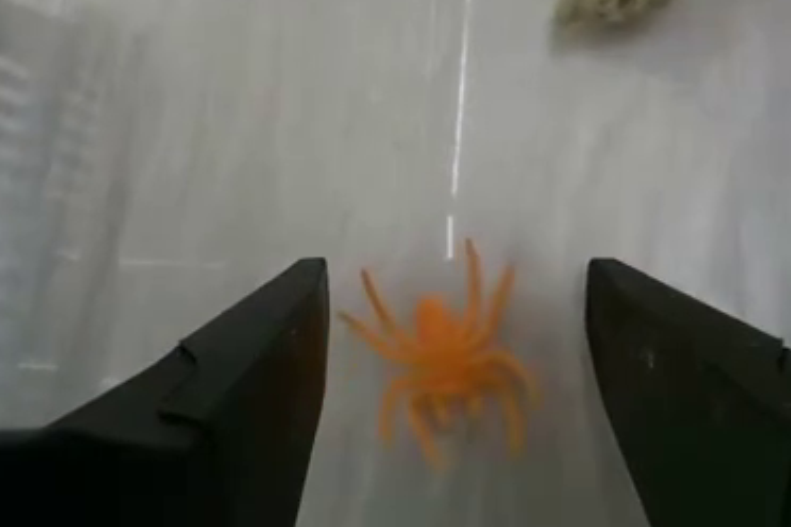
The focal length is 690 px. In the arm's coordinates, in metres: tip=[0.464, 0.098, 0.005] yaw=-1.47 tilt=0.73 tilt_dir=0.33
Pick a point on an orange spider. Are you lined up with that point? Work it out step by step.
Orange spider: pixel (464, 368)
Going straight down, the gripper lands at: (464, 294)
Offset right in the picture ≈ 0.000 m
Offset up in the picture ≈ -0.012 m
Picture right, in the arm's axes = (cos(yaw), sin(yaw)) = (cos(-1.47), sin(-1.47)) = (0.101, -0.995)
Picture up, in the arm's axes = (-sin(yaw), cos(yaw)) = (0.995, 0.101)
Move = offset right * picture right + offset up * picture up = 0.000 * (0.101, -0.995) + (-0.012) * (0.995, 0.101) = (-0.012, -0.001) m
New position = tip + move = (0.464, 0.098) + (-0.012, -0.001) = (0.452, 0.097) m
Distance to move = sqrt((-0.012)^2 + (-0.001)^2) = 0.012 m
Lined up (within 0.02 m)? 0.012 < 0.02, so yes
